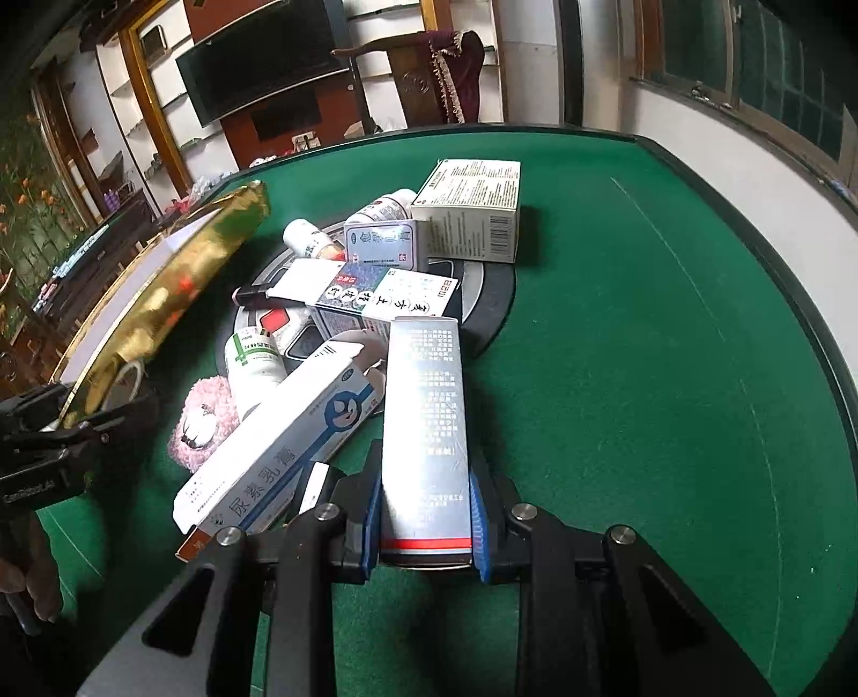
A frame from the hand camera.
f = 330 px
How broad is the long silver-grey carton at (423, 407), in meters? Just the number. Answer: 0.027
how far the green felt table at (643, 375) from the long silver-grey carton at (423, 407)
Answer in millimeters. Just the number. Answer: 128
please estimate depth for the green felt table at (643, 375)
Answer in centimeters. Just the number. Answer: 15.4
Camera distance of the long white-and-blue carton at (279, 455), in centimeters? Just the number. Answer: 13.0
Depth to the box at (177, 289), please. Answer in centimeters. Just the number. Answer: 19.2
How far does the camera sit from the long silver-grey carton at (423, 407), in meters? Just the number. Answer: 0.114
